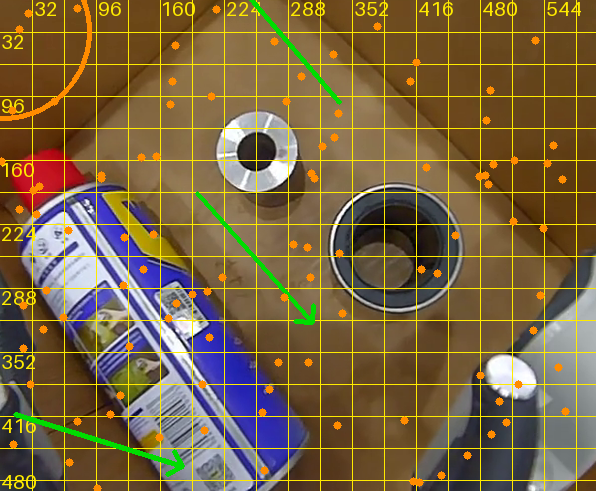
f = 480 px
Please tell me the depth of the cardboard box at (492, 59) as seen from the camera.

It's roughly 175 millimetres from the lens.

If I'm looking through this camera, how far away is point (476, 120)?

The camera is 222 millimetres from point (476, 120).

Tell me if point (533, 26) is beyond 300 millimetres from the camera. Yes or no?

No

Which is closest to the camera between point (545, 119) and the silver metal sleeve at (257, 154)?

Point (545, 119) is the nearer one.

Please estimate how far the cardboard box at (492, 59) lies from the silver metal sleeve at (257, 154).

Just about 109 millimetres.

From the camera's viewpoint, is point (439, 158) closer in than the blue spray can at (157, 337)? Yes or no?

No

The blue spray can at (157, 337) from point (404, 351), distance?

They're about 128 millimetres apart.

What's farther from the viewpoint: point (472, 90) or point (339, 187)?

Point (339, 187), it's more distant.

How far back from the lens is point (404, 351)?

Roughly 253 millimetres from the viewpoint.

